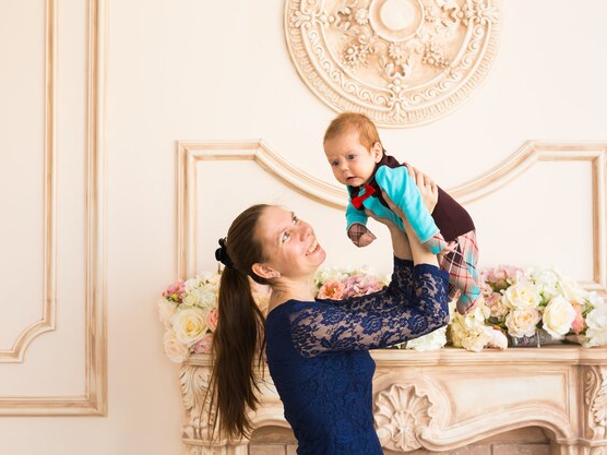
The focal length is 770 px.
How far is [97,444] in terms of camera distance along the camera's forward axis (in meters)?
2.99

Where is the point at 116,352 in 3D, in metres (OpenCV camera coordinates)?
(-0.73, 0.49, 3.00)

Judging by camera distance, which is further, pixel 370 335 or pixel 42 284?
pixel 42 284

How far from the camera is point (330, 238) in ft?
9.77

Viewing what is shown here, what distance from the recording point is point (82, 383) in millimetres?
2999

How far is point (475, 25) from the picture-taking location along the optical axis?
2.99 meters

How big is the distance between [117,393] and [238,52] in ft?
4.67

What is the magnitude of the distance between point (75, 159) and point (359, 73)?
118cm

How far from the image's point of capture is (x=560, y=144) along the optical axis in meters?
2.97

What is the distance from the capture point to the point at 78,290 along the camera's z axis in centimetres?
302

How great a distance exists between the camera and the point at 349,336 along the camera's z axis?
1700 millimetres

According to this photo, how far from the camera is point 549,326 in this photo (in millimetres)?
2581

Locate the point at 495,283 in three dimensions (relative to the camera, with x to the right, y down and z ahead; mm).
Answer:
(691, 201, 2766)

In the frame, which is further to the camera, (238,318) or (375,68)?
(375,68)

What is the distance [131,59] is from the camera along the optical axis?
120 inches

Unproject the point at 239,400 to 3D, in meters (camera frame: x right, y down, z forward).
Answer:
(-0.17, 0.45, 1.99)

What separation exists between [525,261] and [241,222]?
150cm

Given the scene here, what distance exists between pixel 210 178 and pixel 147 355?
73 cm

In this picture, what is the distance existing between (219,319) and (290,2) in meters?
1.52

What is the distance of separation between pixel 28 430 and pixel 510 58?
238 cm

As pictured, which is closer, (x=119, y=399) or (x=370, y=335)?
(x=370, y=335)
